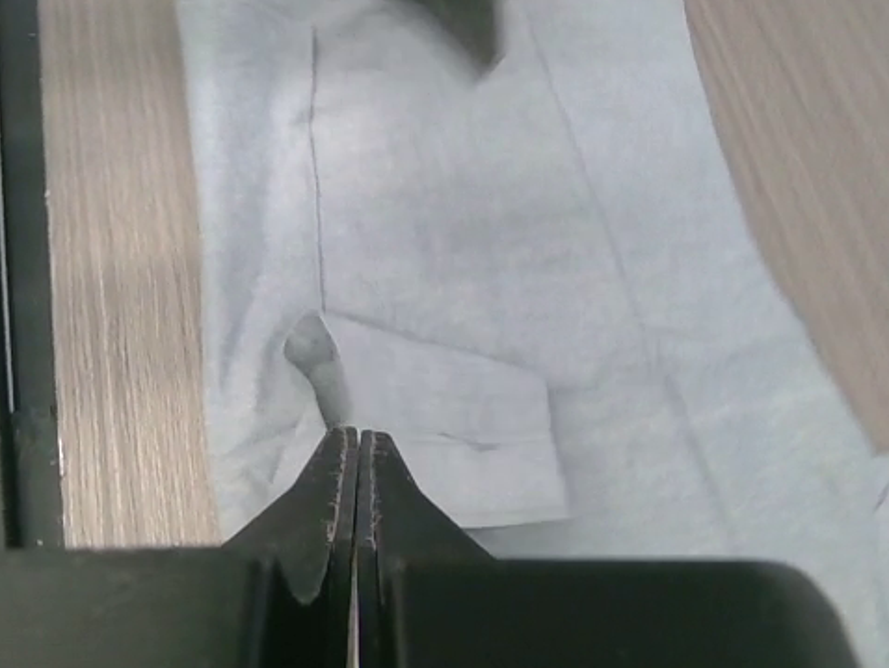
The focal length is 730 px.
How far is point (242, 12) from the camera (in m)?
0.492
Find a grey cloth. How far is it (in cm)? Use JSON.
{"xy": [504, 268], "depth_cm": 44.7}
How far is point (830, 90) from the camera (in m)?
0.514
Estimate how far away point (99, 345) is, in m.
0.418
